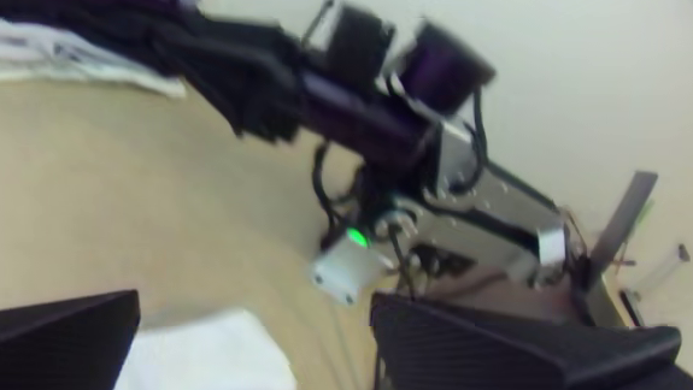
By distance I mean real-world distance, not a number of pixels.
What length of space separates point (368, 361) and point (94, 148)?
0.340 meters

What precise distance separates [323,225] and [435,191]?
17.2cm

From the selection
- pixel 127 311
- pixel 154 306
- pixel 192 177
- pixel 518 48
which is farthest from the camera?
pixel 518 48

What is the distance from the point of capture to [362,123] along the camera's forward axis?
301 millimetres

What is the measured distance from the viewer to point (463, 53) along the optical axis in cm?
27.2

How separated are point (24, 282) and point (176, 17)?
333mm

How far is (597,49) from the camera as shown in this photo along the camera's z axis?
1.150 m

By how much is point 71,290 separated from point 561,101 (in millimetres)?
1430

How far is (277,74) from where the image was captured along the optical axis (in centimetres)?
23.5

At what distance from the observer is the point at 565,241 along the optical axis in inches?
17.25

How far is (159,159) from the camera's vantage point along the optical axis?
15.34 inches

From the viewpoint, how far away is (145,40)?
0.400 m

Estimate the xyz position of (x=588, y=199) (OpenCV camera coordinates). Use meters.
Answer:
(0.918, 0.014, 1.367)

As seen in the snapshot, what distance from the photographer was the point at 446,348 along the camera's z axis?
0.263 ft

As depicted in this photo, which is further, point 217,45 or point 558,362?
point 217,45

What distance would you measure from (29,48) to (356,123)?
0.340 m

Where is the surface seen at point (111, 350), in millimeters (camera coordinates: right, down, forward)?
(-54, 38, 81)

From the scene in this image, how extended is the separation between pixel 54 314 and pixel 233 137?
1.443 feet

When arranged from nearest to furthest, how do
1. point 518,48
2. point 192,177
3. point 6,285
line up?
point 6,285 < point 192,177 < point 518,48

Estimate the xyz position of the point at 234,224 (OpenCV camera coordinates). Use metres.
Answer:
(-0.109, 0.029, 0.396)

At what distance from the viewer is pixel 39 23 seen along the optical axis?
0.315 m

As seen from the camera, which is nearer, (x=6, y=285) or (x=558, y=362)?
(x=558, y=362)

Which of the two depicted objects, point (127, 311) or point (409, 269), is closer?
point (127, 311)
